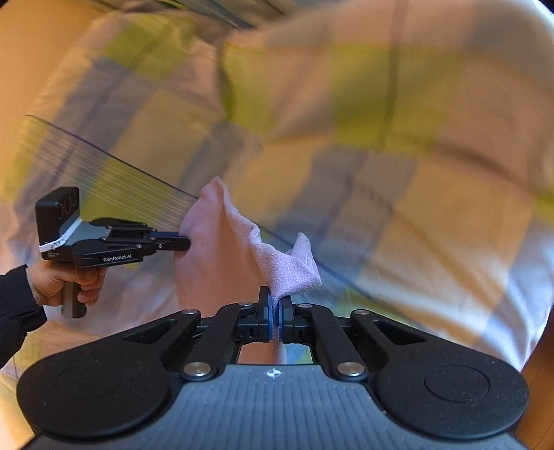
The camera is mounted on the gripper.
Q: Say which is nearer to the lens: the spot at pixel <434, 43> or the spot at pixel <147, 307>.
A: the spot at pixel <434, 43>
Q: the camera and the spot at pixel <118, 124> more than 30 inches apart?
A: no
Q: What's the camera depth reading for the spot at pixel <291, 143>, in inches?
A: approximately 16 inches
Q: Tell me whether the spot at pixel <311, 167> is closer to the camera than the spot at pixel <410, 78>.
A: no
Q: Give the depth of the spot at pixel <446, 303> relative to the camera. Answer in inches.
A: approximately 7 inches
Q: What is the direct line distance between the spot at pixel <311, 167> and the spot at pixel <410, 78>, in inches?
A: approximately 7 inches
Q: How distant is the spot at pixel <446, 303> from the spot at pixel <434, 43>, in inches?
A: approximately 9 inches
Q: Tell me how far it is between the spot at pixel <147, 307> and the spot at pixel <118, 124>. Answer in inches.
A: approximately 14 inches
